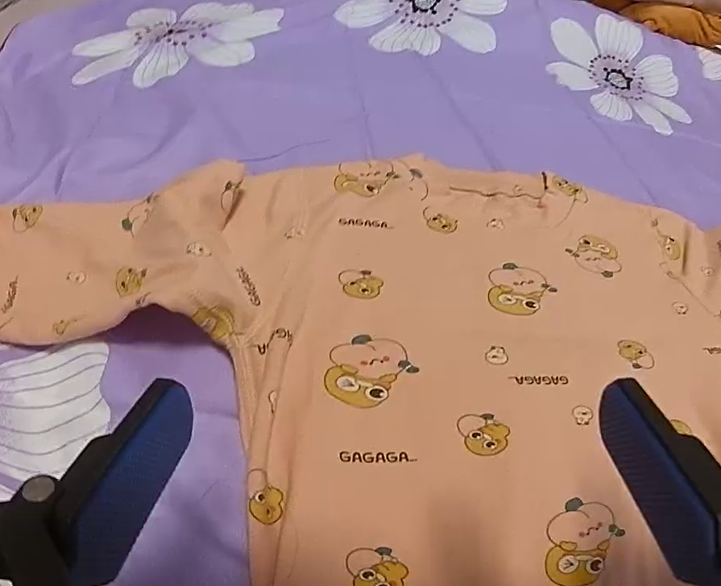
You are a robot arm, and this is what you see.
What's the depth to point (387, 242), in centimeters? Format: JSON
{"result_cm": 30.9}
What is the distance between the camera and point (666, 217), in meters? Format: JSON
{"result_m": 0.366}
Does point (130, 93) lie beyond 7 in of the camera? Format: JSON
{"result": true}
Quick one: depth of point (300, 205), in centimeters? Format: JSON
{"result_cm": 31.9}
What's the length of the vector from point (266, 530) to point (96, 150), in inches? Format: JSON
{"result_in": 11.9}
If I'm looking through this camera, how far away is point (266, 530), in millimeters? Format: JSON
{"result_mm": 184}
